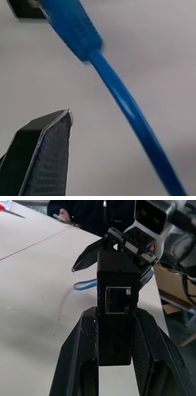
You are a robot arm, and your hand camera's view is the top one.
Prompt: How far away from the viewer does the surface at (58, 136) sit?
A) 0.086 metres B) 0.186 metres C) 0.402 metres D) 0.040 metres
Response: A

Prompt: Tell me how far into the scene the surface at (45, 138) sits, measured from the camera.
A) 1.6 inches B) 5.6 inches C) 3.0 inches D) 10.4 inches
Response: C

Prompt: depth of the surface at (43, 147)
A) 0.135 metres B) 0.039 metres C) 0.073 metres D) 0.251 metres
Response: C

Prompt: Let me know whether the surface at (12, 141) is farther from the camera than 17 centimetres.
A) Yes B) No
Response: B

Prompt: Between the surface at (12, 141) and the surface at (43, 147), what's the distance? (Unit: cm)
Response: 0.7 centimetres

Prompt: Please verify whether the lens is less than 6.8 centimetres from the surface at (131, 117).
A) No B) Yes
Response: A

